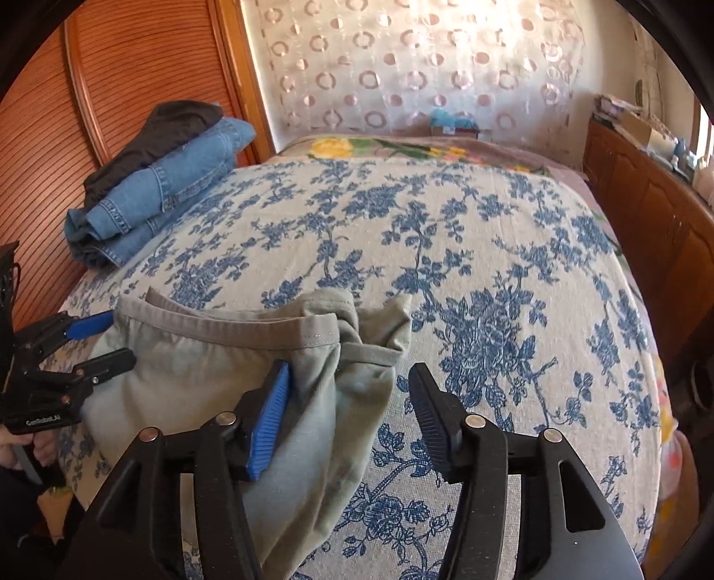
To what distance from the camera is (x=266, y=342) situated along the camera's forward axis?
0.128 metres

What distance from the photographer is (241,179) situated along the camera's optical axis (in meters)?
0.363

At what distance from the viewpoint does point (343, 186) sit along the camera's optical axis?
0.287m

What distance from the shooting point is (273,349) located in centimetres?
12.6

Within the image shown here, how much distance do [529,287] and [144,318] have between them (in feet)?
0.888

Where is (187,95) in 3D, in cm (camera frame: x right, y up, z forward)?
(-64.0, 79.0, 72.4)

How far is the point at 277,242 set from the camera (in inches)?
9.21

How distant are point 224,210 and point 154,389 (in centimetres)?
23.4

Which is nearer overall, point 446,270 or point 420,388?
point 420,388

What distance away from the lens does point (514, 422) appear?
109mm

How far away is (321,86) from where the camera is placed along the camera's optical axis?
1.590m

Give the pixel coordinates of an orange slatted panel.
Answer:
(134,76)

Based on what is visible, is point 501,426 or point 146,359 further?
point 146,359

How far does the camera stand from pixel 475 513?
40 millimetres

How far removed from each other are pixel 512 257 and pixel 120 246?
1.348ft

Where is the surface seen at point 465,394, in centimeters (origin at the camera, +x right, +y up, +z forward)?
(5.9, -5.0, 12.5)

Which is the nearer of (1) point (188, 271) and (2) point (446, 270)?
(2) point (446, 270)

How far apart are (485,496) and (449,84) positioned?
2036mm
